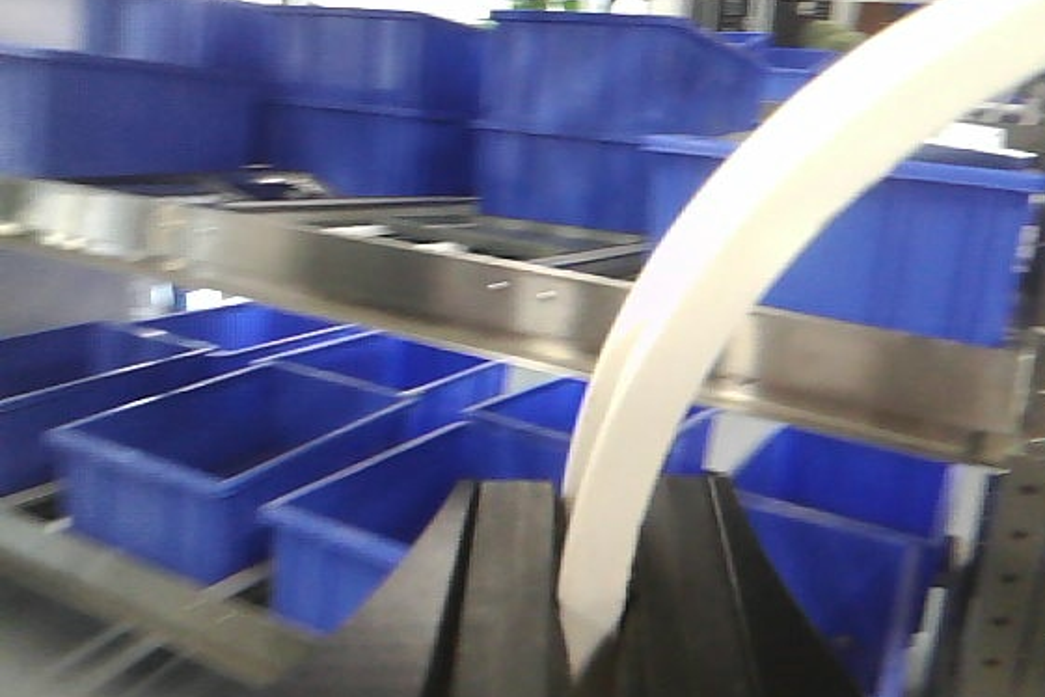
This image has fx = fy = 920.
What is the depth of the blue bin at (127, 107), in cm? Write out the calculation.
Physical size ≈ 16.7 cm
Opposite edges: (125, 173), (130, 59)
Size in pixels = √((130 − 125)² + (173 − 59)²) = 114 px
Distance = focal length × physical size ÷ size in pixels = 920 × 16.7 ÷ 114 = 134.8 cm
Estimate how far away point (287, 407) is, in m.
1.832
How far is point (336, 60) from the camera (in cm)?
162.0
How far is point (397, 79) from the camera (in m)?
1.570
